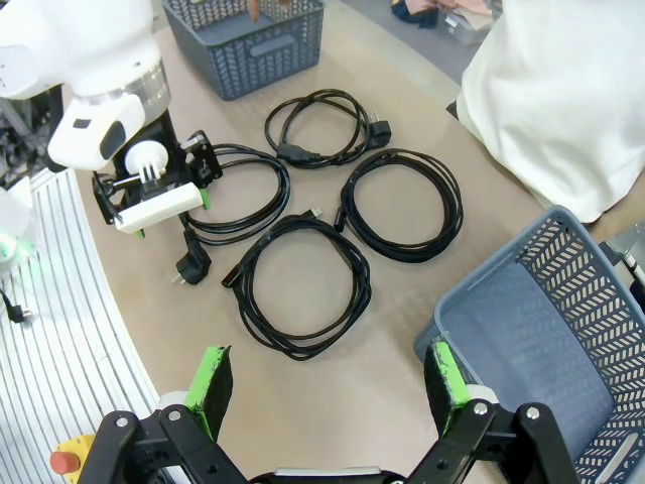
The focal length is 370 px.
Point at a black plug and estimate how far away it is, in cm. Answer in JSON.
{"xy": [194, 266], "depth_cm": 41.7}
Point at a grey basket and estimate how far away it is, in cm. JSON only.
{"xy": [240, 55], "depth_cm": 50.8}
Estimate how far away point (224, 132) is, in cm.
55.0
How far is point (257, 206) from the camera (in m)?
0.492
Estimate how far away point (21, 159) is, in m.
1.530
